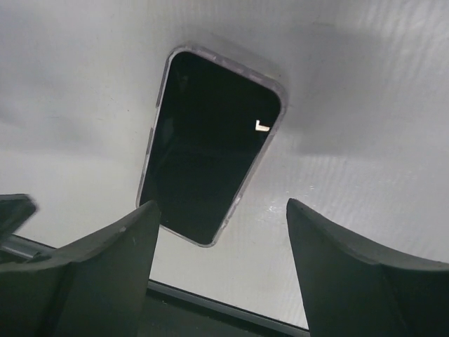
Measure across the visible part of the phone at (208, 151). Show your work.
Physical span ≈ 6.9 cm
Endpoints: (155, 125), (249, 171)
Span in the image = √((249 - 155)² + (171 - 125)²) = 105 px
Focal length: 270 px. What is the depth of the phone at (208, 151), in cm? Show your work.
Depth = focal length · physical span / span in the image = 270 · 6.9 / 105 = 17.7 cm
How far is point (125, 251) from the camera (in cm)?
9.9
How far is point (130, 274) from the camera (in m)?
0.10
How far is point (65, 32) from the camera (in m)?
0.18
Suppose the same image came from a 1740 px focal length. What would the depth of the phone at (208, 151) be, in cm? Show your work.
Depth = focal length · physical span / span in the image = 1740 · 6.9 / 105 = 114.3 cm
